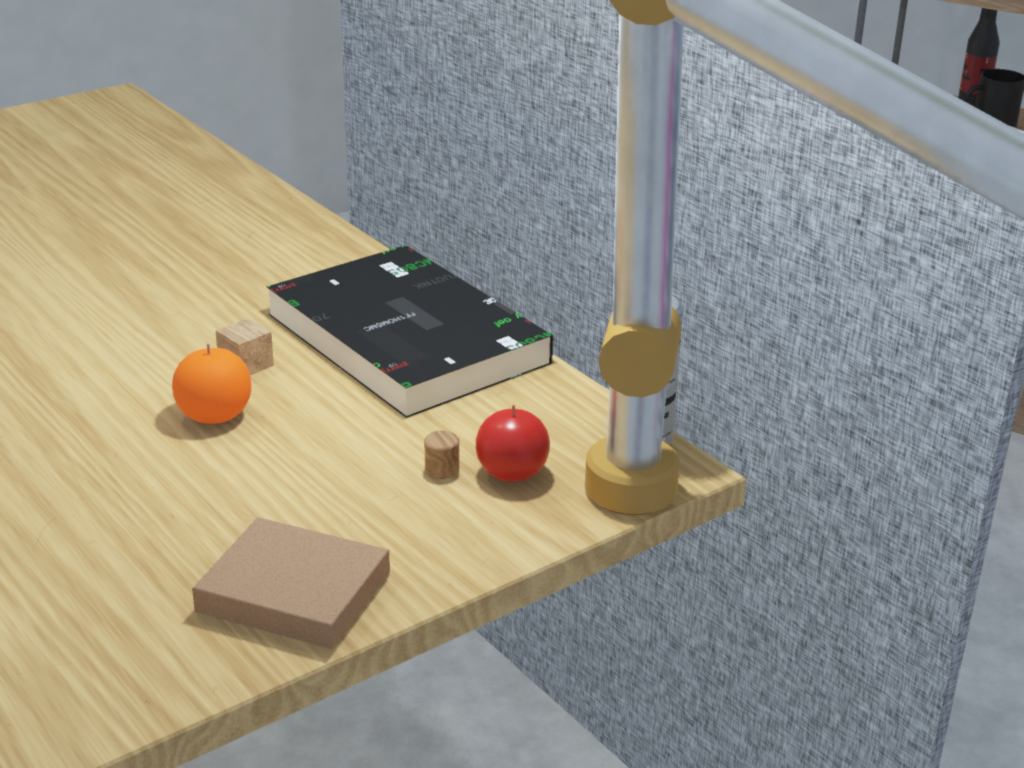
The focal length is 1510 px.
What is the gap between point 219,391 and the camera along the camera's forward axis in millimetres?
1279

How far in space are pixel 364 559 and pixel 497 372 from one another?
0.315 metres

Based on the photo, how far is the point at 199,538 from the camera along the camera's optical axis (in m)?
1.170

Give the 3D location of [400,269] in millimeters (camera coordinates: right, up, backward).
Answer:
(-112, 115, -1514)

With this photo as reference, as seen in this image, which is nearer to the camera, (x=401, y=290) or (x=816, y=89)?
(x=816, y=89)

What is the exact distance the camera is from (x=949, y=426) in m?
1.517

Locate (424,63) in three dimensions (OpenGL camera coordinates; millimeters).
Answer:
(-121, 445, -2100)

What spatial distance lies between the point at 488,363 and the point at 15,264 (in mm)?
551

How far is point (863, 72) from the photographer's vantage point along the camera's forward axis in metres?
0.935

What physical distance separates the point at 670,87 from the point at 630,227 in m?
0.108

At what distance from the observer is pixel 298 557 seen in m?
1.114

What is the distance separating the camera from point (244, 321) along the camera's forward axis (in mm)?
1402

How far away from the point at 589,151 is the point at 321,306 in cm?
54.3

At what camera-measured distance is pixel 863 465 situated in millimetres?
1633

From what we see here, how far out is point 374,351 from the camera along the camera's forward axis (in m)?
1.368

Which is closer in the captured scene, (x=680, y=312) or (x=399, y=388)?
(x=680, y=312)

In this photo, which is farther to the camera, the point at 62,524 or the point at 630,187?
the point at 62,524
